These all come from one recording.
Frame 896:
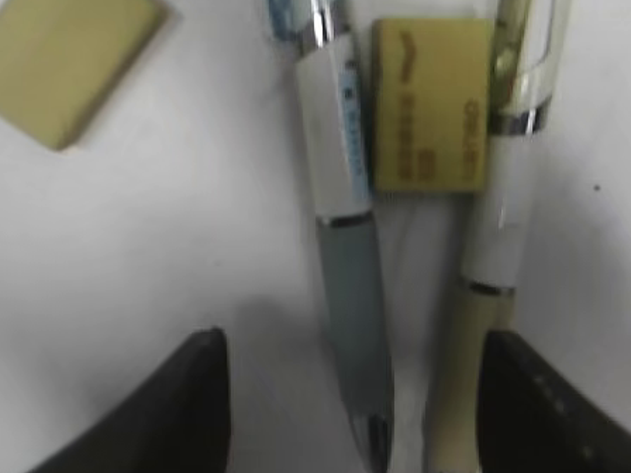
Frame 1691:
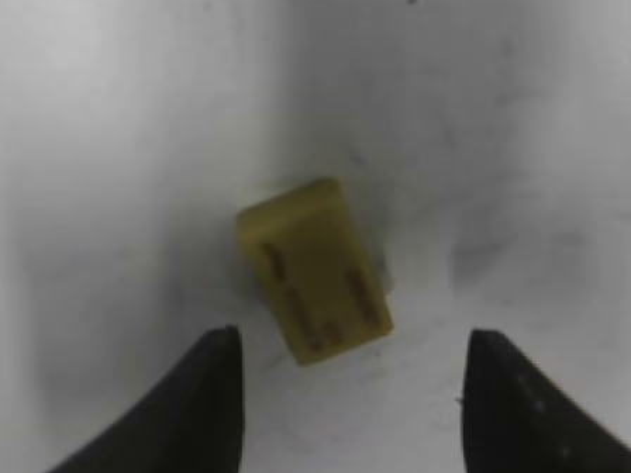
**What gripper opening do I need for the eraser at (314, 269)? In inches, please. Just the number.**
0.9

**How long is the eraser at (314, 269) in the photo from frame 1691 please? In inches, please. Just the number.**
1.4

